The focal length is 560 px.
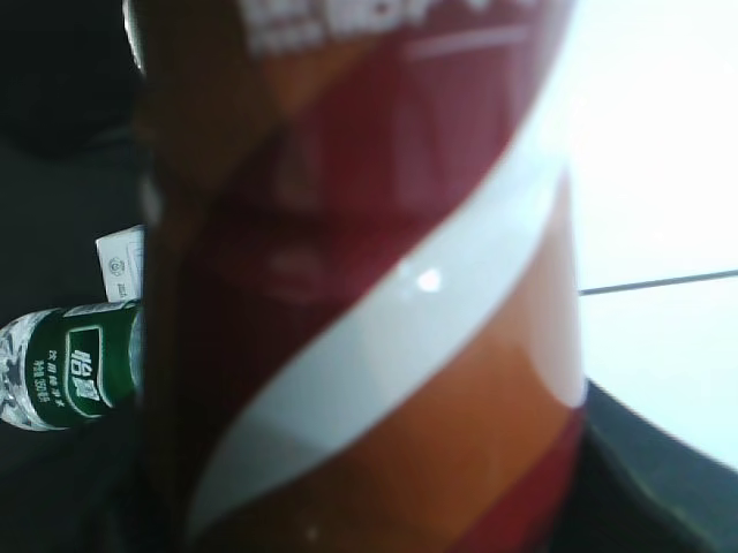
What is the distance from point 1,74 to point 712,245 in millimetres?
433

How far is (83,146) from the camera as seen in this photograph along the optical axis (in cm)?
30.9

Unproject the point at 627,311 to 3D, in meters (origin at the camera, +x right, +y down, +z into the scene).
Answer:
(0.179, 0.039, 0.398)

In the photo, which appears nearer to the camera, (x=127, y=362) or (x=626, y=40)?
(x=127, y=362)

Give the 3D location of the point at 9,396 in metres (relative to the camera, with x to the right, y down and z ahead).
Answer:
(-0.152, 0.059, 0.239)

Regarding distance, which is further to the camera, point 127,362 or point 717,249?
point 717,249

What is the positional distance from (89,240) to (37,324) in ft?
0.19

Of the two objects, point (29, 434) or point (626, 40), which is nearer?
point (29, 434)

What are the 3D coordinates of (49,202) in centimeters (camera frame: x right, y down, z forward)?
(-15.8, -2.6, 27.9)

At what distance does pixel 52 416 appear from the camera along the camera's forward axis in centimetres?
25.1

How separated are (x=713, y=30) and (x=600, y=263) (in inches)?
6.93

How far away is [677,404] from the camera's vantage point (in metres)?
0.40

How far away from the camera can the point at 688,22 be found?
393 mm

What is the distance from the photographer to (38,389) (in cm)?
24.6

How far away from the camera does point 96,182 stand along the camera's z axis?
315mm

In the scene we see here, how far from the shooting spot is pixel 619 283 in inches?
15.76

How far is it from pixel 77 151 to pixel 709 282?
1.330ft

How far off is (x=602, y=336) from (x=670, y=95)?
6.87 inches

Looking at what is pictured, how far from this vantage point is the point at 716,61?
1.282 feet

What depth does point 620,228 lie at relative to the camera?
0.40 metres

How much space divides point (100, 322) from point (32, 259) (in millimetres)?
46
